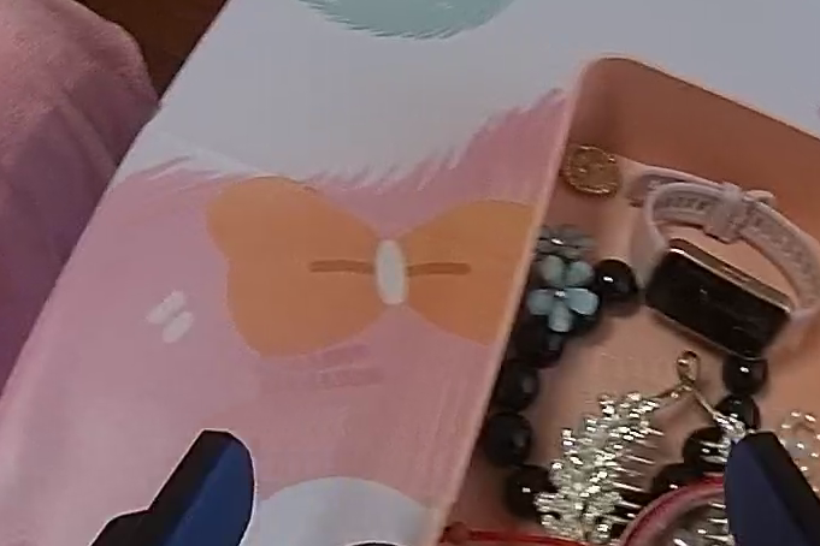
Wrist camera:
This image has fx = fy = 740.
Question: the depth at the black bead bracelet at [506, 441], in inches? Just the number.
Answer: 7.5

